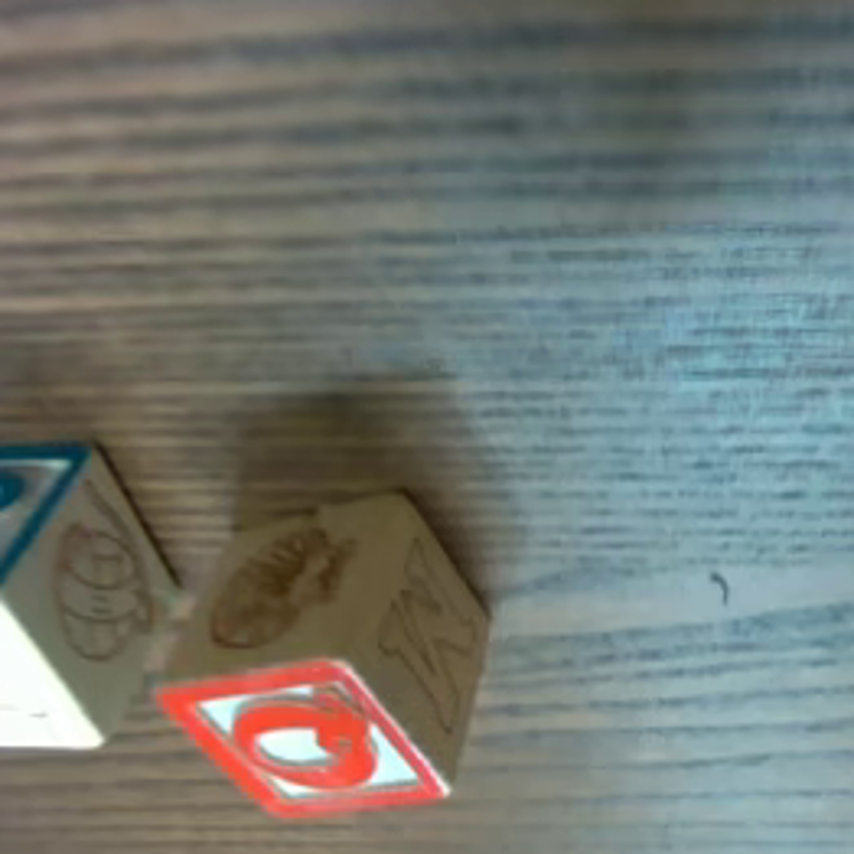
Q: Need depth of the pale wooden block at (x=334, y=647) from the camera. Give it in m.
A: About 0.125 metres
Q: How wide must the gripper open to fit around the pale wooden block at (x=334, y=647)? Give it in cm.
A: About 4.4 centimetres
